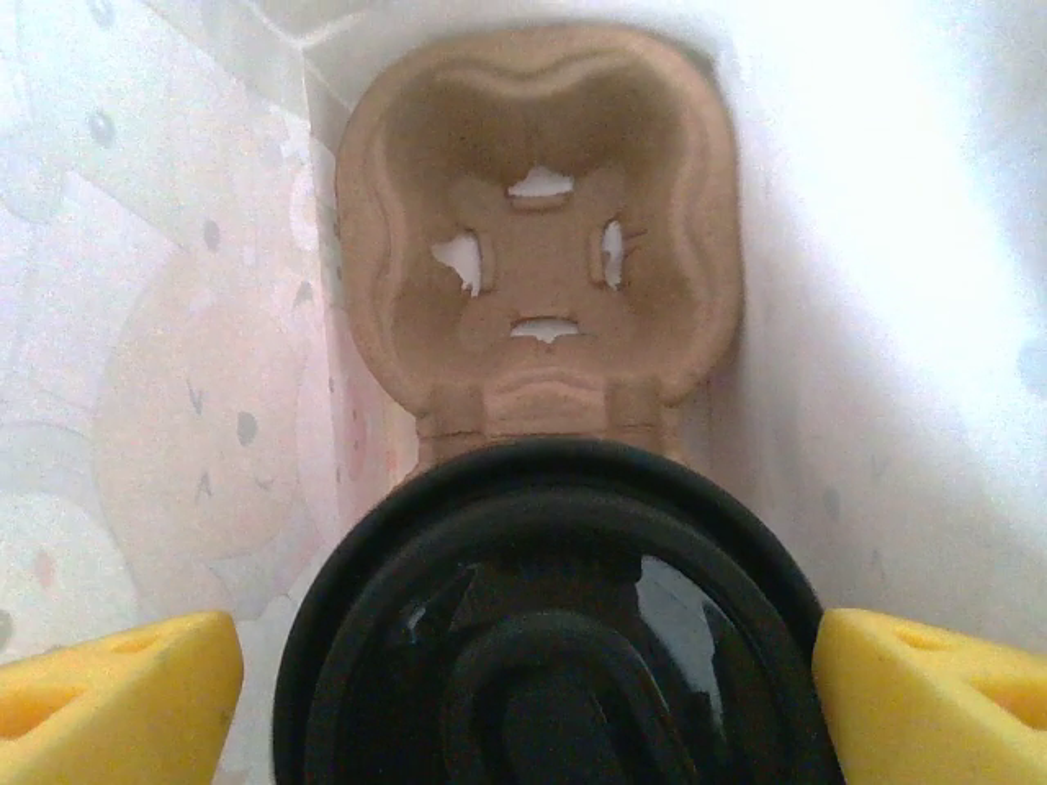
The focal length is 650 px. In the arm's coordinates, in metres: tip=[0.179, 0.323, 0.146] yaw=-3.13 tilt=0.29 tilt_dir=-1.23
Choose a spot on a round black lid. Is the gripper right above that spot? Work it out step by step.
Round black lid: at (550, 628)
Where the gripper would land: (528, 642)
Error right in the picture ≈ 0.003 m
Error up in the picture ≈ 0.003 m
Picture right, in the arm's axes = (cos(yaw), sin(yaw)) = (cos(-3.13), sin(-3.13)) = (-1.000, -0.012)
Picture up, in the arm's axes = (-sin(yaw), cos(yaw)) = (0.012, -1.000)
Move = error right × picture right + error up × picture up = 0.003 × (-1.000, -0.012) + 0.003 × (0.012, -1.000) = (-0.003, -0.003) m
Goal = tip + move = (0.179, 0.323) + (-0.003, -0.003) = (0.176, 0.320) m
Distance to move = √((-0.003)² + (-0.003)²) = 0.004 m
Lined up (within 0.02 m)? 0.004 < 0.02, so yes
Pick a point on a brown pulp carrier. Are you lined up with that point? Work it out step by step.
Brown pulp carrier: at (530, 213)
Where the gripper would land: (528, 642)
Error right in the picture ≈ -0.011 m
Error up in the picture ≈ 0.074 m
Picture right, in the arm's axes = (cos(yaw), sin(yaw)) = (cos(-3.13), sin(-3.13)) = (-1.000, -0.012)
Picture up, in the arm's axes = (-sin(yaw), cos(yaw)) = (0.012, -1.000)
Move = error right × picture right + error up × picture up = -0.011 × (-1.000, -0.012) + 0.074 × (0.012, -1.000) = (0.012, -0.074) m
Goal = tip + move = (0.179, 0.323) + (0.012, -0.074) = (0.191, 0.249) m
Distance to move = √(0.012² + (-0.074)²) = 0.075 m
Lined up (within 0.02 m)? 0.075 ≥ 0.02, so no
